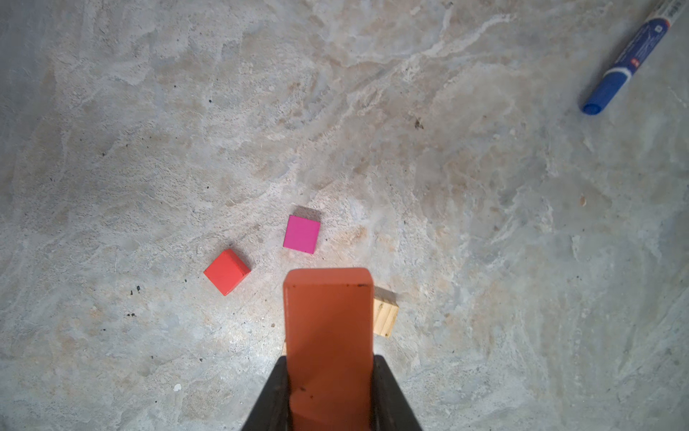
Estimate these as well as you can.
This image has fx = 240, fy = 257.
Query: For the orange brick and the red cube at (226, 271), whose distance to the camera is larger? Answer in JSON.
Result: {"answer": "red cube"}
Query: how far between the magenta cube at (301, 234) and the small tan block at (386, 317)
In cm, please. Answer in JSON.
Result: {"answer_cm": 10.9}
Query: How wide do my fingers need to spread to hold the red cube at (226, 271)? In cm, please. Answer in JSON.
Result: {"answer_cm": 3.3}
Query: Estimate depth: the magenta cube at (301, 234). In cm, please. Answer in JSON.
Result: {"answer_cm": 22.8}
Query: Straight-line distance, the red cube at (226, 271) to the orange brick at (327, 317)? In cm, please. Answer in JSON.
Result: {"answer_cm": 18.1}
